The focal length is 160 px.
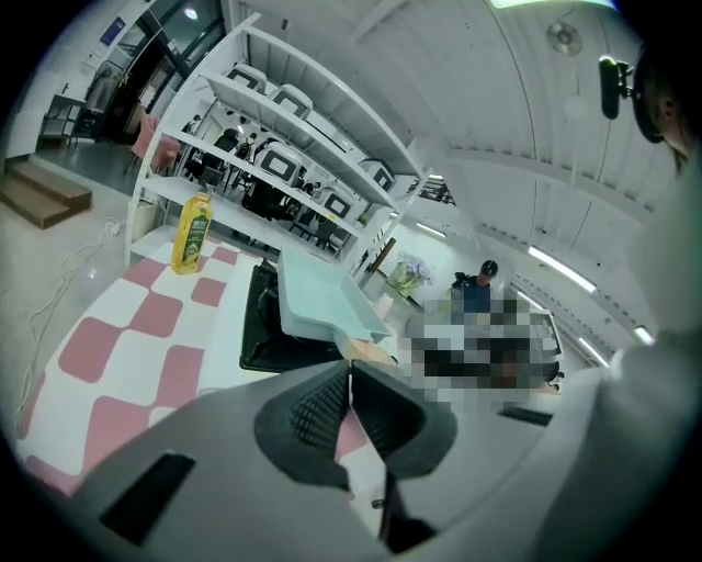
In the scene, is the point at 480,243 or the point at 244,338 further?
the point at 480,243

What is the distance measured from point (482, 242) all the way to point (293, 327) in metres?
4.813

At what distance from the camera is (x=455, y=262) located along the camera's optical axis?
405.6cm

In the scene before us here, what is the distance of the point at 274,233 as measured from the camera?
4.309ft

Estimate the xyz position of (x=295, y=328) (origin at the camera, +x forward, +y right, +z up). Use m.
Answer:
(0.164, -0.056, -0.050)

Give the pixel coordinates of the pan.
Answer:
(318, 296)

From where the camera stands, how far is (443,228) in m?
4.392

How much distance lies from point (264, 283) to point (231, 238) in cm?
172.3

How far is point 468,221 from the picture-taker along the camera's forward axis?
291.2cm

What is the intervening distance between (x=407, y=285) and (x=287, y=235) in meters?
1.339

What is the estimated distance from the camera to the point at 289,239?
1.410m

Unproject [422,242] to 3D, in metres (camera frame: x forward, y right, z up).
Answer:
(4.768, 2.238, 1.192)

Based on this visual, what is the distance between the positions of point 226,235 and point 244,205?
36.6cm

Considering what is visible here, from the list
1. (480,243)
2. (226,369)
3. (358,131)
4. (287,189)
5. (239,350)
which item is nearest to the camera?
(226,369)

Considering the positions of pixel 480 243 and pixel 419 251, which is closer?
pixel 480 243

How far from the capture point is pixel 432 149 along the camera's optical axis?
175.0 cm

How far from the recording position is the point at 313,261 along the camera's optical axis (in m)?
0.326

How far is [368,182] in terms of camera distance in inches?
47.26
